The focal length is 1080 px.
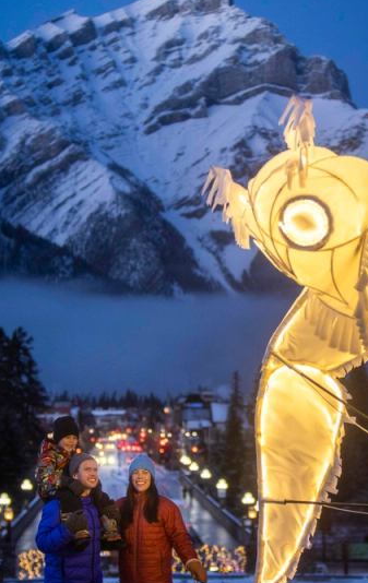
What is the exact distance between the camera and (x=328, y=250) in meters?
7.78

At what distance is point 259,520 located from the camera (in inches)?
358

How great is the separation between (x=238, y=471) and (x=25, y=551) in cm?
2722

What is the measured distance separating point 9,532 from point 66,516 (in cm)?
2536

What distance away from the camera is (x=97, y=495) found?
23.6 ft

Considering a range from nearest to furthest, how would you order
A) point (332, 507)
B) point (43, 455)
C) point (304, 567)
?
point (43, 455) → point (332, 507) → point (304, 567)

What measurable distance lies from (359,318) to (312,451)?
1.76 metres

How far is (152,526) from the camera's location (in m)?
7.31

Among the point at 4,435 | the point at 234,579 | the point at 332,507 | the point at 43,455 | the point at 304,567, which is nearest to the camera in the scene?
the point at 43,455

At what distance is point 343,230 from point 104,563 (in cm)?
2538

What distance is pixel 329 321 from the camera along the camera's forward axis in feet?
29.5

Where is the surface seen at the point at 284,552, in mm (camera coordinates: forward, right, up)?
(8899, 837, -2178)

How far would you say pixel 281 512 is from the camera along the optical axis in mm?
9061

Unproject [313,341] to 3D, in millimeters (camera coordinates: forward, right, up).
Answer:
(9116, 1100, -420)

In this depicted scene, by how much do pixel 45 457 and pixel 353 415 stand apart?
3897 mm

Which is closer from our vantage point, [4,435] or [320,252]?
[320,252]

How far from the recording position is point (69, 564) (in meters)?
7.00

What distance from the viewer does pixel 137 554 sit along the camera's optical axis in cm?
726

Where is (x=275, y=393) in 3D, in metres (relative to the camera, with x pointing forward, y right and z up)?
(9.32, 0.79, -0.88)

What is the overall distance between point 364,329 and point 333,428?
160cm

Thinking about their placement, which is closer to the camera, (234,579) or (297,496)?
(297,496)

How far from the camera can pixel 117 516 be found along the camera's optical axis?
7220mm

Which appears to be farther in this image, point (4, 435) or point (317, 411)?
point (4, 435)
